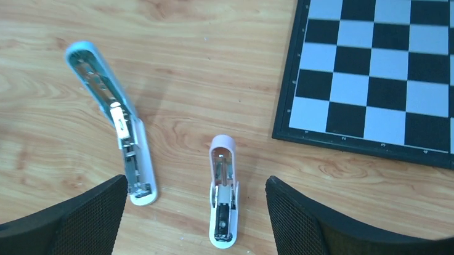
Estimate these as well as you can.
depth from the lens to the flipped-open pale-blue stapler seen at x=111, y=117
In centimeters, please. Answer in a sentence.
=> It's 29.3 cm away.
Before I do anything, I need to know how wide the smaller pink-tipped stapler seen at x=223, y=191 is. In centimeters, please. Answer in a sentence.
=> I'd put it at 2.7 cm.
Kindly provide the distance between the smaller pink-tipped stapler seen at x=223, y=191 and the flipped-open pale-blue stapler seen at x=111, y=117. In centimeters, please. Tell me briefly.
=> 14.8 cm or so.
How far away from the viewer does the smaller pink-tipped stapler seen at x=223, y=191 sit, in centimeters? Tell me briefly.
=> Close to 26.3 cm.
